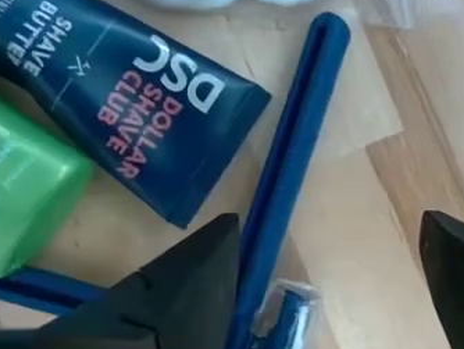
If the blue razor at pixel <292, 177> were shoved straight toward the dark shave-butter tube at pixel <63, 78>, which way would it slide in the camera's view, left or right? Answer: Left
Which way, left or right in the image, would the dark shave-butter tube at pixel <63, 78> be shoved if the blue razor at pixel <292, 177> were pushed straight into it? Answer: Left
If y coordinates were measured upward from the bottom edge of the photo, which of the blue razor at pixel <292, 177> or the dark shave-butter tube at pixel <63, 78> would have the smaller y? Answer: The blue razor
